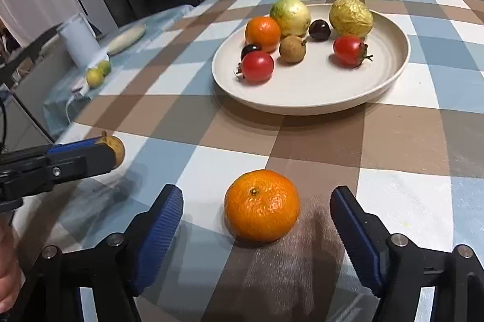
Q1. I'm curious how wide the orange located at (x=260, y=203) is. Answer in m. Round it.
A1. Roughly 0.04 m

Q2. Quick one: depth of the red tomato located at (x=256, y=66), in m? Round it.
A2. Roughly 0.22 m

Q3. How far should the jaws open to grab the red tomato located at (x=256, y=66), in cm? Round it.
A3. Roughly 3 cm

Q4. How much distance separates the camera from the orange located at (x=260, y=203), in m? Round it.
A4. Roughly 0.12 m

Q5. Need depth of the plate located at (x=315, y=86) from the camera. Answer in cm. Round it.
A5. Roughly 22 cm

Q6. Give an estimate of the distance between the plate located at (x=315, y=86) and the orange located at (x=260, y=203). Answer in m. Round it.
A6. Roughly 0.13 m

